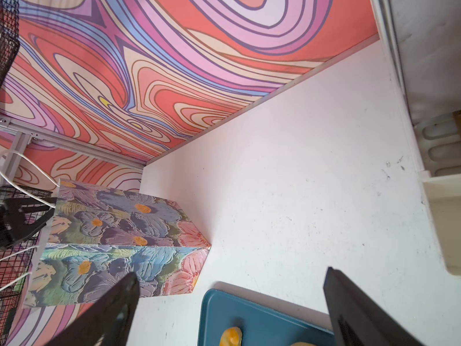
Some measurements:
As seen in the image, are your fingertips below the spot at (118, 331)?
no
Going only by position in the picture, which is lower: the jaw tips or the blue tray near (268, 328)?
the blue tray near (268, 328)
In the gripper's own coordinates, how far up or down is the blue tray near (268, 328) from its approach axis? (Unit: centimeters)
down by 23.5 cm
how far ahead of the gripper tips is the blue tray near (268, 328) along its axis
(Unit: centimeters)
10.0 cm
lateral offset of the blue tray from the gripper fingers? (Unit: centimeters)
right by 5.4 cm
